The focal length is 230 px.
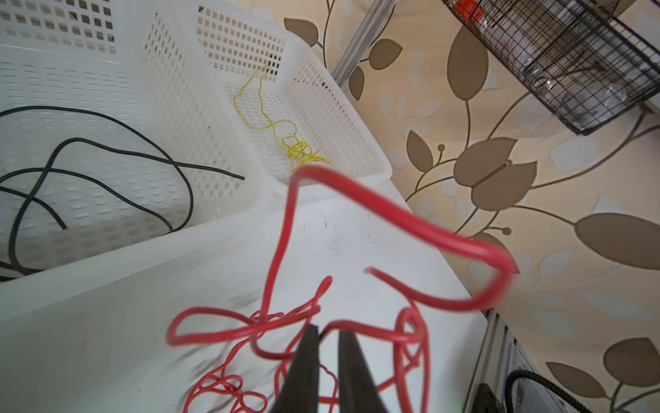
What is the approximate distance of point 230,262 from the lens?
0.27m

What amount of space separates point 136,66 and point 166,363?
0.36 m

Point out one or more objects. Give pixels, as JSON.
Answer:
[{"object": "yellow cable", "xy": [299, 149]}, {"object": "black cable", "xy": [109, 149]}]

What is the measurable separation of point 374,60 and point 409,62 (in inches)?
4.18

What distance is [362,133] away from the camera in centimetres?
42.4

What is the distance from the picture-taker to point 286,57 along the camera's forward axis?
48.3cm

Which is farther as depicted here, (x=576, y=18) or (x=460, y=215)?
(x=460, y=215)

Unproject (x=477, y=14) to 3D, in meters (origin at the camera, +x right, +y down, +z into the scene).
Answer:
(0.251, -0.304, 0.391)

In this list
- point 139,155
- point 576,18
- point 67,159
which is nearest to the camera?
point 67,159

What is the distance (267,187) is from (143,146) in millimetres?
185

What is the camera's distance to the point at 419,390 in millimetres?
328

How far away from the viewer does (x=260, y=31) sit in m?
0.42

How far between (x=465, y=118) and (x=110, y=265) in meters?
0.64

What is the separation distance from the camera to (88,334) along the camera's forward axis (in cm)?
18.4

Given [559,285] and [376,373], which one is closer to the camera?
[376,373]

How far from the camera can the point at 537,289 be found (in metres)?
0.50

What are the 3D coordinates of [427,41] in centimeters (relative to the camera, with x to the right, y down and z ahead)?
(23.4, -37.1, 55.3)

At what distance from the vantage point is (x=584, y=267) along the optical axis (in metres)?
0.45
